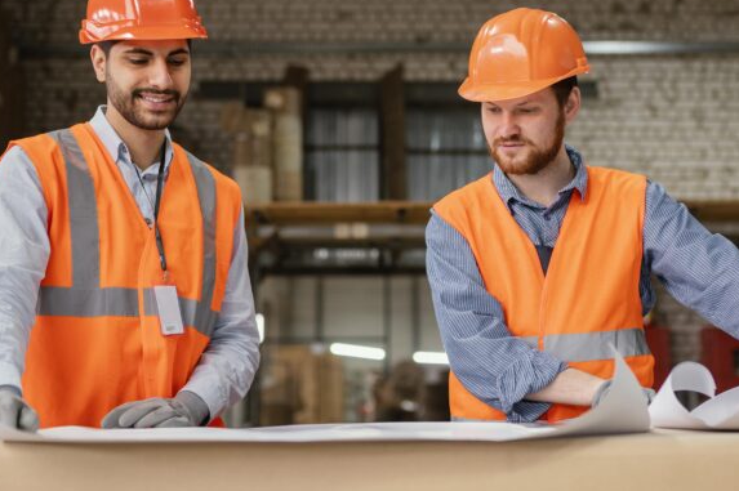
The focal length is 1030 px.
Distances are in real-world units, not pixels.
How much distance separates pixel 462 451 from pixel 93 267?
136cm

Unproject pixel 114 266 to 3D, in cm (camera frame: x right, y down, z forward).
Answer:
(-55, 4, 227)

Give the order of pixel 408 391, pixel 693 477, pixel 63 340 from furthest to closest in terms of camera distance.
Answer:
pixel 408 391, pixel 63 340, pixel 693 477

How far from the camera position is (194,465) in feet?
3.66

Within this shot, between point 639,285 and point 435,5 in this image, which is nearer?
point 639,285

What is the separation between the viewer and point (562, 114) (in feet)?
8.57

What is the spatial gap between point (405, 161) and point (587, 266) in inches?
380

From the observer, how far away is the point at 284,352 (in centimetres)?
1167

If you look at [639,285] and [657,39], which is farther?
[657,39]

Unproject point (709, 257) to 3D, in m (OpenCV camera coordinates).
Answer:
(0.78, 0.03, 2.32)

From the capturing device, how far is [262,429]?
1204mm

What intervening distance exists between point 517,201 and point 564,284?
0.28 m

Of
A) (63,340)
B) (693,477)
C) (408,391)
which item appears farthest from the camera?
(408,391)

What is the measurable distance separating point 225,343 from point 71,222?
0.49 m

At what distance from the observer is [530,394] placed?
6.97 ft

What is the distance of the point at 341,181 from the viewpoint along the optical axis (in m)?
12.4

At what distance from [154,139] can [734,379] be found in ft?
30.8

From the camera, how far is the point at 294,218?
10253 millimetres

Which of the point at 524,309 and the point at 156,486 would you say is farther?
the point at 524,309

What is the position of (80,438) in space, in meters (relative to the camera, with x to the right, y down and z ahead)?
(-0.30, 0.20, 1.11)

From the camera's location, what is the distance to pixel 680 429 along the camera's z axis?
130 centimetres

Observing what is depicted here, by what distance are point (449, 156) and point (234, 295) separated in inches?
391

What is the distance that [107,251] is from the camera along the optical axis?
2279 mm
